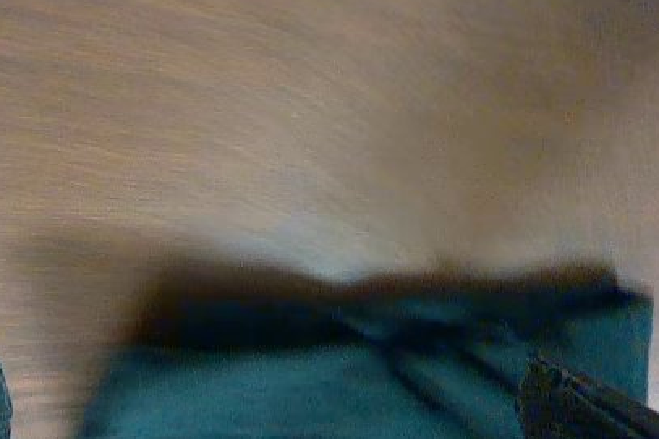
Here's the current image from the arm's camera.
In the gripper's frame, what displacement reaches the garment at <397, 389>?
5.6 centimeters right, then 10.0 centimeters down, then 9.4 centimeters forward
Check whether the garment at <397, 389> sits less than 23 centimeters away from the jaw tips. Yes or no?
yes
